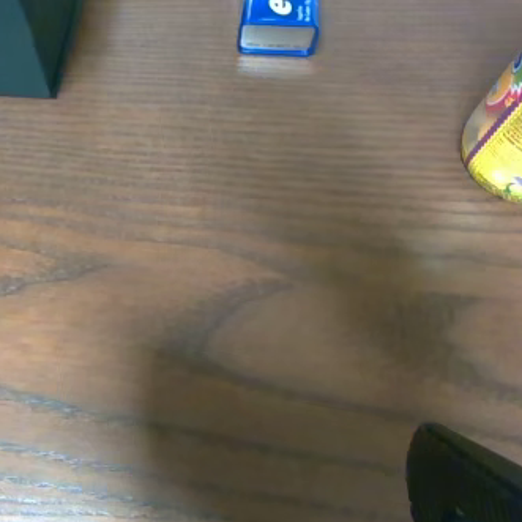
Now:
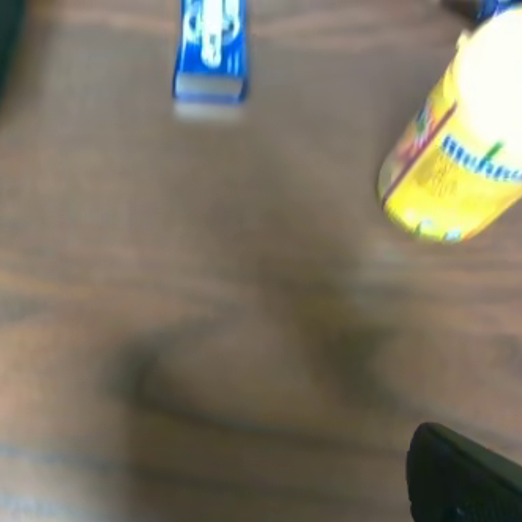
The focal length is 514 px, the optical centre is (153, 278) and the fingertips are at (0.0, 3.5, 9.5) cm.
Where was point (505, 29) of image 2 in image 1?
out of view
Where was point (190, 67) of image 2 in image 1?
[257, 14]
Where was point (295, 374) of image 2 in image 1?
[363, 342]
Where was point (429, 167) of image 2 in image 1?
out of view
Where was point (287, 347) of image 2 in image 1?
[354, 314]
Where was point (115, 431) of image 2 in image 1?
[171, 392]
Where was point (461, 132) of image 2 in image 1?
out of view
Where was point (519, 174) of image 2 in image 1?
out of view
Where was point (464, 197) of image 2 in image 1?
out of view
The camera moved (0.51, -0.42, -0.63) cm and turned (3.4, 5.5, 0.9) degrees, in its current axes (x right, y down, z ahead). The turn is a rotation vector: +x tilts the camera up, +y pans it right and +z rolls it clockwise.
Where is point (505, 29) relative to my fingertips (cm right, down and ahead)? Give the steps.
In image 1: out of view, so can't triangulate
Depth by eye ≈ 18.4 cm
Right of the camera ≈ 12.8 cm
Down from the camera ≈ -9.1 cm
Offset = (right, down, depth) − fingertips = (12.8, -9.1, 18.4) − (0.0, 3.5, 9.5) = (12.8, -12.6, 8.9) cm
Is that point where the fingertips would close? no
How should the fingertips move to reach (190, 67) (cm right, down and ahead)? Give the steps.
In image 1: (257, 14)
Lens distortion: small, but there's too little parallax to triangulate reliably
Depth by eye ≈ 26.6 cm
Right of the camera = (x − centre x) × depth ÷ focal length = (190 − 153) × 26.6 ÷ 514 = 1.9 cm
Down from the camera = (y − centre y) × depth ÷ focal length = (67 − 278) × 26.6 ÷ 514 = -10.9 cm
Offset = (right, down, depth) − fingertips = (1.9, -10.9, 26.6) − (0.0, 3.5, 9.5) = (1.9, -14.4, 17.1) cm
Is that point where the fingertips would close? no
